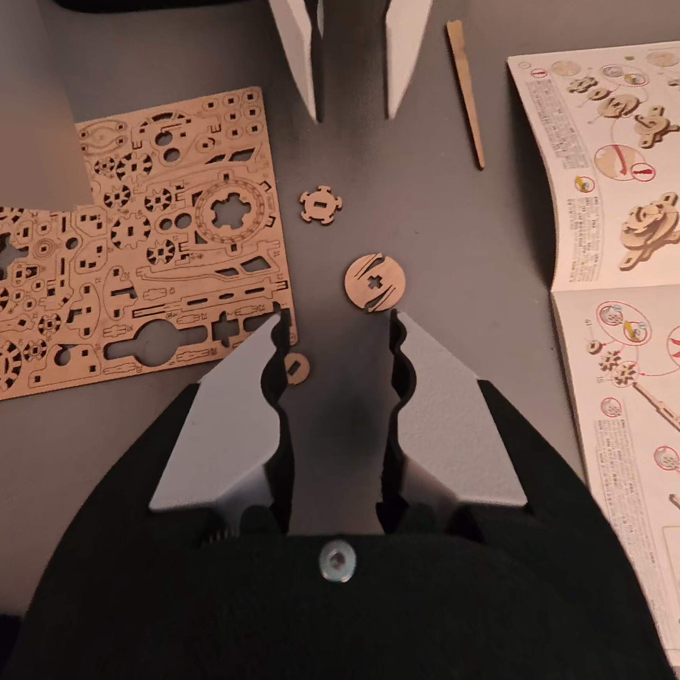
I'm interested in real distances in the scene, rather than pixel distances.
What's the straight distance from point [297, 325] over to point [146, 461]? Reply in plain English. The distance from point [297, 325] to point [146, 461] is 0.101 m.
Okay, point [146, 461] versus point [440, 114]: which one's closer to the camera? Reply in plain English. When point [146, 461] and point [440, 114] are compared by distance to the camera, the closer is point [146, 461].
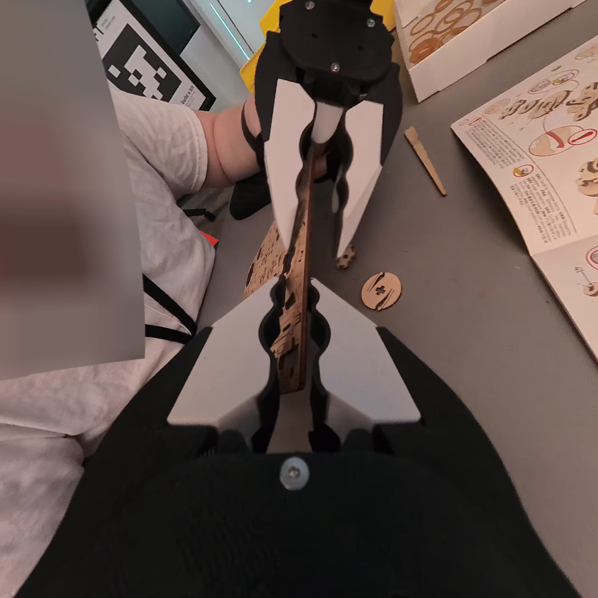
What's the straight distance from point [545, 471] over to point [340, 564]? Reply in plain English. The distance from point [545, 471] to point [340, 564] is 0.125 m.
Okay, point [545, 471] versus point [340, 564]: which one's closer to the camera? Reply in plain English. When point [545, 471] and point [340, 564] are compared by distance to the camera, the closer is point [340, 564].
